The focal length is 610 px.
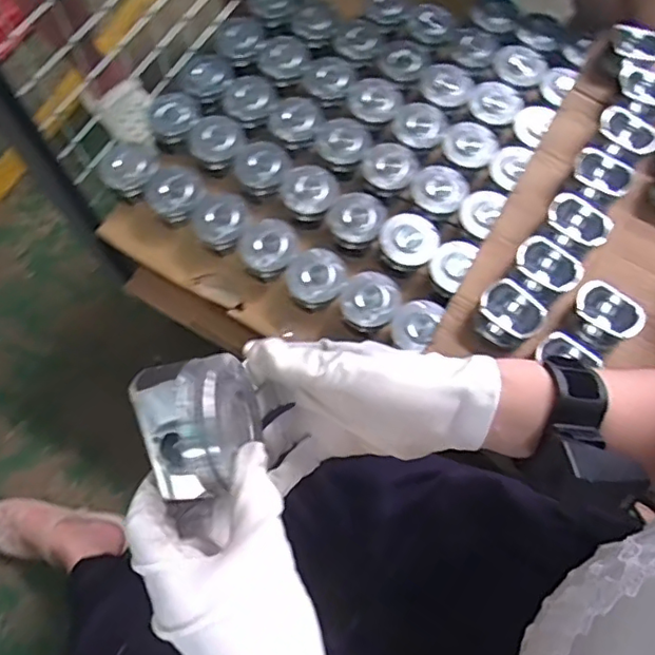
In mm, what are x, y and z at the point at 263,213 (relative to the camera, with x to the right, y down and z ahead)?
(-90, -160, 858)

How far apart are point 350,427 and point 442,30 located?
0.76 metres

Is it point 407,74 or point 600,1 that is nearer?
point 407,74

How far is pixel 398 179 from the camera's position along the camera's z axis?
81.9 centimetres

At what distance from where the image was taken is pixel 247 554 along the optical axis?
29.9 cm

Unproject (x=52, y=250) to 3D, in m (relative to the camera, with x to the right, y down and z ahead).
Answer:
(-0.548, -0.153, 1.219)

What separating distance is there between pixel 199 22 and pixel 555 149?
1.715ft

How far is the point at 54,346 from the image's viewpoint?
1.18m

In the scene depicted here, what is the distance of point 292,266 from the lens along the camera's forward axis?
2.583 feet

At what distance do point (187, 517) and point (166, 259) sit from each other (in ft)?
1.78

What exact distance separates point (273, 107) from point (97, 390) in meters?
0.64

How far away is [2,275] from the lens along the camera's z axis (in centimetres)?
119.6

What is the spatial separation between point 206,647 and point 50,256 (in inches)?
43.12

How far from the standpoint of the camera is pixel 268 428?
383mm

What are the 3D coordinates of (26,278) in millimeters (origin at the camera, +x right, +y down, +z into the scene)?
(-589, -95, 1200)

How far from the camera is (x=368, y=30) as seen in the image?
905 mm

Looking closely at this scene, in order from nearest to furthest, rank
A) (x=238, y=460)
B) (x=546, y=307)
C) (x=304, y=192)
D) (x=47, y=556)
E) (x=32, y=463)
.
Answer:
(x=238, y=460) → (x=546, y=307) → (x=304, y=192) → (x=47, y=556) → (x=32, y=463)

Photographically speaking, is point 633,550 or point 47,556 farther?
point 47,556

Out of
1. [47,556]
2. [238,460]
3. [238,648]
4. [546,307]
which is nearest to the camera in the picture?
[238,648]

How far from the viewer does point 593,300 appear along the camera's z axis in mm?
746

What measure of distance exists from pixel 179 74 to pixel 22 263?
22.32 inches

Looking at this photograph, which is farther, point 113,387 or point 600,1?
point 113,387

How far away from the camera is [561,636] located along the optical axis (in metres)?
0.31
